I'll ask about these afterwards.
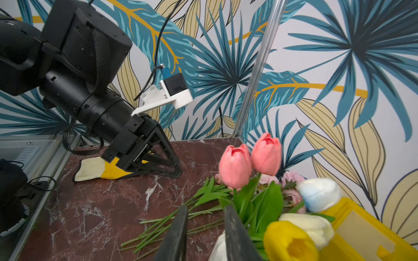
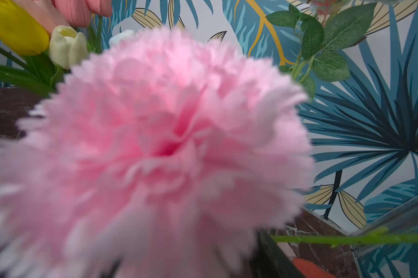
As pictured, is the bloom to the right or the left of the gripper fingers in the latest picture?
left

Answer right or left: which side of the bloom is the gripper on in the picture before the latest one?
left

